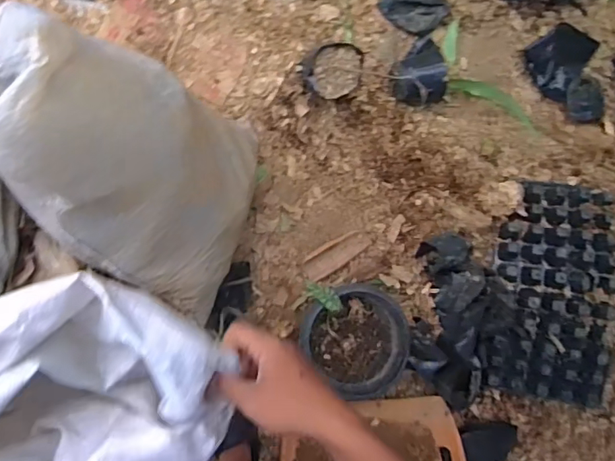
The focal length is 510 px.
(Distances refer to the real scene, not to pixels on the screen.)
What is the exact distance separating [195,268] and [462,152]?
2.486ft

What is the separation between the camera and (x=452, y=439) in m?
1.30

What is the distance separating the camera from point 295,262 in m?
1.25

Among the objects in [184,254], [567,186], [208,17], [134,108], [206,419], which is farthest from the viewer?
[567,186]

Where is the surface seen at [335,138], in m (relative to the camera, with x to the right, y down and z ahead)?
(0.064, -0.229, 1.268)

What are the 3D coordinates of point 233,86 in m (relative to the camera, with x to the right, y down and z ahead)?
(-0.179, -0.346, 1.186)

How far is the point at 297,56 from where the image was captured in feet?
3.97

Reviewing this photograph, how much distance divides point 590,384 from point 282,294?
0.73m

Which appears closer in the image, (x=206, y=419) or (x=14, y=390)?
(x=14, y=390)

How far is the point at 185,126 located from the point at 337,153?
1.735 feet

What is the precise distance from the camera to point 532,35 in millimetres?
1386

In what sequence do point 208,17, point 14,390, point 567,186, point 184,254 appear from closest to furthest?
point 14,390, point 184,254, point 208,17, point 567,186

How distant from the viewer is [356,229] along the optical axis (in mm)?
1279

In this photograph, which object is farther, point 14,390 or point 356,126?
point 356,126

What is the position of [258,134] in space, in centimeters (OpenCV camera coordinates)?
(-12.1, -23.1, 120.8)

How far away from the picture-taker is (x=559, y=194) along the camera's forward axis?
4.316 ft

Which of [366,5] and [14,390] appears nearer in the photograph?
[14,390]

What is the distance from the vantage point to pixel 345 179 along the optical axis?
128.0 centimetres

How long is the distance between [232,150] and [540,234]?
0.77m

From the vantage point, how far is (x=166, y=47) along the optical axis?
45.25 inches

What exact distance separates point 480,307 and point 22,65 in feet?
3.37

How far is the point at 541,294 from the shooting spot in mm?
1263

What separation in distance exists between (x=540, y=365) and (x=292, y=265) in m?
0.62
